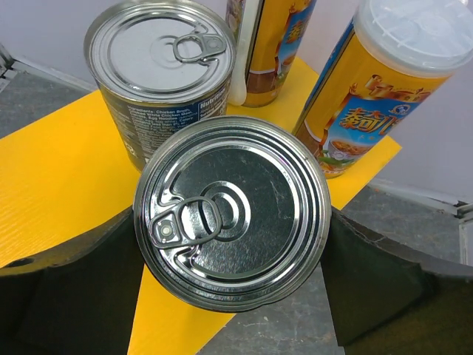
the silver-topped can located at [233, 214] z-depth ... 0.124 metres
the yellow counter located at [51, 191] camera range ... 0.233 metres
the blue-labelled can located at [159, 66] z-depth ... 0.163 metres
